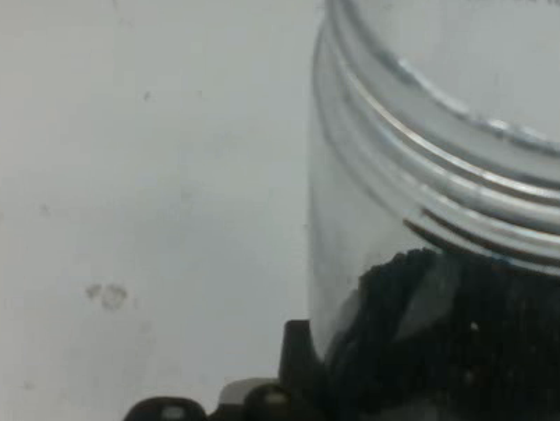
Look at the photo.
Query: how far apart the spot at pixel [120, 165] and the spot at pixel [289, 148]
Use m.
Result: 0.090 m
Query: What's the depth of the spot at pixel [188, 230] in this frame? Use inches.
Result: 16.7 in
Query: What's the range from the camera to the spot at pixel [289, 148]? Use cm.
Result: 44.7 cm
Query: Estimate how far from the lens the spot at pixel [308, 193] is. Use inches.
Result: 17.0 in
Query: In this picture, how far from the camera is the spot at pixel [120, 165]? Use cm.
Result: 44.7 cm
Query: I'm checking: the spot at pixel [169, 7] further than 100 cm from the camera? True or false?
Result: False
